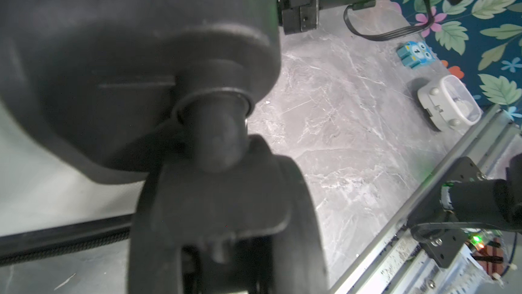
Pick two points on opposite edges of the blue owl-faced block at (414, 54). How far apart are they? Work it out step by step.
Physical size ~ 5.3 cm
Edge pixels: (407, 42), (421, 65)
Size in the image = sqrt((421 - 407)**2 + (65 - 42)**2) = 27 px
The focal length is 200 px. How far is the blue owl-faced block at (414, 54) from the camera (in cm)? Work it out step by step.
Distance = focal length * physical size / size in the image = 200 * 5.3 / 27 = 39.3 cm
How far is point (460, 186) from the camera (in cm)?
30.9
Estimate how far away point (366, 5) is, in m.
0.176
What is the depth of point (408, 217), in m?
0.298
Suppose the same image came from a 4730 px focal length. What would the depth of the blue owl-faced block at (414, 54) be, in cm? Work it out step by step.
Distance = focal length * physical size / size in the image = 4730 * 5.3 / 27 = 928.5 cm
